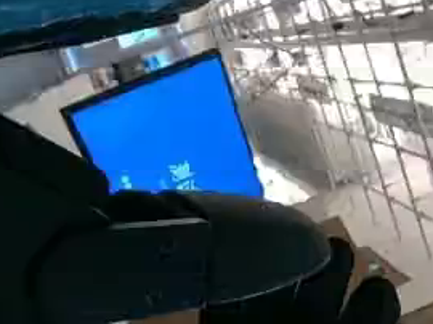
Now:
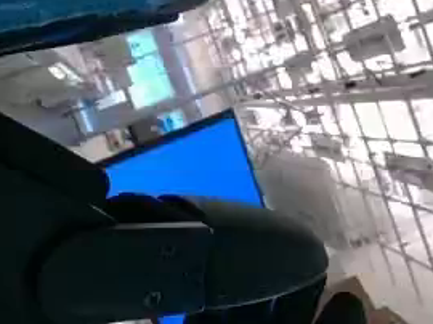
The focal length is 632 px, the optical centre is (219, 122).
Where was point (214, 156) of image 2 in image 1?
[200, 99]
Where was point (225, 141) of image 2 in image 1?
[211, 83]
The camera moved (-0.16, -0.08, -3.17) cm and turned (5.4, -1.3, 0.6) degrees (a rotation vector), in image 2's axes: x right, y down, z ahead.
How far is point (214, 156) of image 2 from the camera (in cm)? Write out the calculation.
Match in image 1: (200, 99)
Lens distortion: small
Corrected for the turn = (200, 99) rotated by (-5.4, 1.3, -0.6) degrees = (214, 159)
Parallax in y = 159 − 156 = 3 px, too small to triangulate
Estimated depth ≈ 135.9 cm
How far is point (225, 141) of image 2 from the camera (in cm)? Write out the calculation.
Match in image 1: (211, 83)
Lens distortion: small
Corrected for the turn = (211, 83) rotated by (-5.4, 1.3, -0.6) degrees = (225, 143)
Parallax in y = 143 − 141 = 2 px, too small to triangulate
Estimated depth ≈ 136.0 cm
